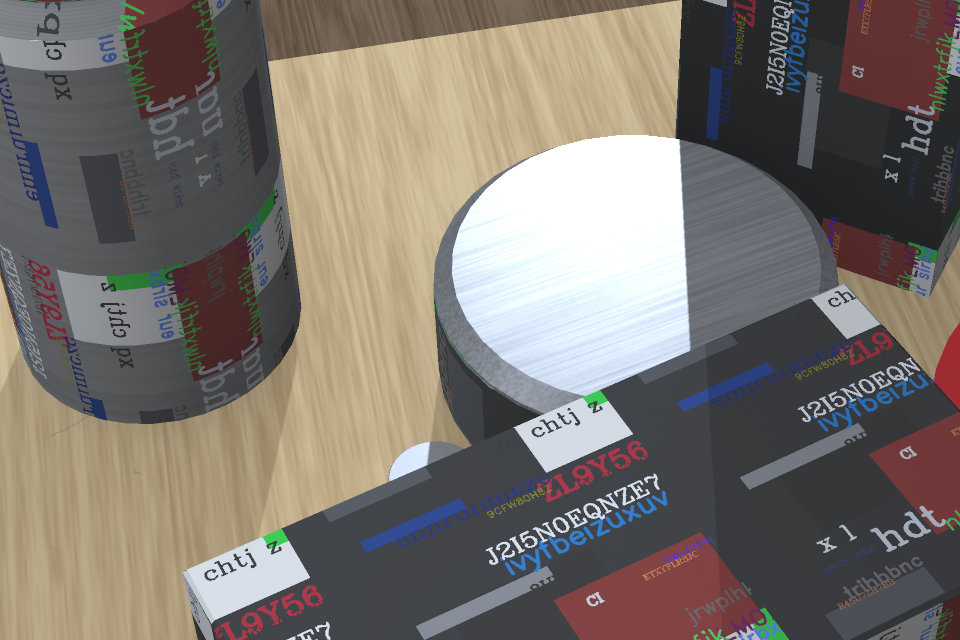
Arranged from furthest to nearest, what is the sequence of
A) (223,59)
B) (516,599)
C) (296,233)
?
(296,233), (223,59), (516,599)

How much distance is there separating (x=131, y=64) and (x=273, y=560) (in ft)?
0.316

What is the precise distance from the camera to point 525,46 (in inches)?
21.51

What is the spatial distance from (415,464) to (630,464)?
0.097 meters

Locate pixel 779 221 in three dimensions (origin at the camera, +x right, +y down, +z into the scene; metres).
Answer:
(0.063, -0.021, 0.452)

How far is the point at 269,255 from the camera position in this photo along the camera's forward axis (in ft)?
1.464

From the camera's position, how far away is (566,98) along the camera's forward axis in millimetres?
533

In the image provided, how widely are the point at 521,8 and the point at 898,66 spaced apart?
160.1cm

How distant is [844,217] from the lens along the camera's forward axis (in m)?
0.478

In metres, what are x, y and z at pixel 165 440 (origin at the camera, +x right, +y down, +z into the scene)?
(-0.068, 0.026, 0.463)

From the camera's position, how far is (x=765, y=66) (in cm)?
45.8

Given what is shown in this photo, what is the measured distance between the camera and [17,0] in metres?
0.379

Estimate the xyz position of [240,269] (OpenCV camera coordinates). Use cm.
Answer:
(-4.9, -1.0, 43.8)

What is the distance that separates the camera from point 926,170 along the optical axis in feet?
1.498

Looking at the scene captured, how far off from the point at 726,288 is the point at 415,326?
79mm

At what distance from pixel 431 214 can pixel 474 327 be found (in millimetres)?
77

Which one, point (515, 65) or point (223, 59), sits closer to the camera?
point (223, 59)

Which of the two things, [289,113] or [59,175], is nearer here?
[59,175]

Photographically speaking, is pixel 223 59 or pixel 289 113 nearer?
pixel 223 59

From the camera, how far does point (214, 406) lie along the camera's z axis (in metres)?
0.459

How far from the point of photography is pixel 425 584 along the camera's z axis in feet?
1.146

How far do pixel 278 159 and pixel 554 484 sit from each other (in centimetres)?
11.4

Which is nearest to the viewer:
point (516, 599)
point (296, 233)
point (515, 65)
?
point (516, 599)
